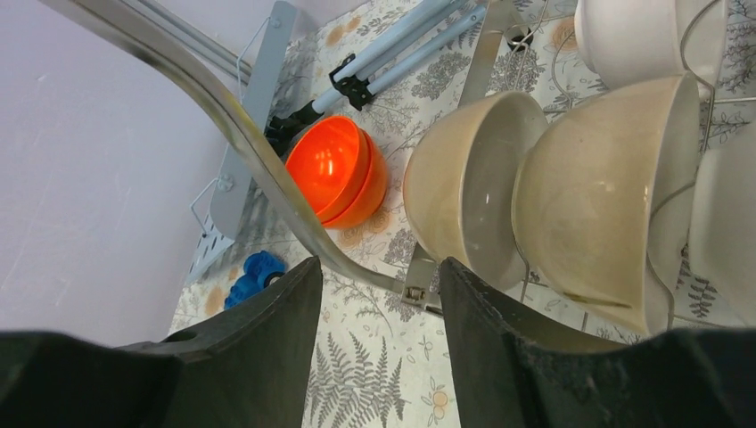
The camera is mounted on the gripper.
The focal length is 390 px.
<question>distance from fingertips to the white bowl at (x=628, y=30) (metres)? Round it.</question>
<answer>0.17</answer>
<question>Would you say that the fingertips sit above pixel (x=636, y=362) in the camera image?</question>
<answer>yes</answer>
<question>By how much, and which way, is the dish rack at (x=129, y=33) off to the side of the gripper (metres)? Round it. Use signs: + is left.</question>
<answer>0.08</answer>
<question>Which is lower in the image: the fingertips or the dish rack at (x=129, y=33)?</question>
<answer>the fingertips</answer>
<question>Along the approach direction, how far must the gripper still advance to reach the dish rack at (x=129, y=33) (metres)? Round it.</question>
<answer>0.04</answer>
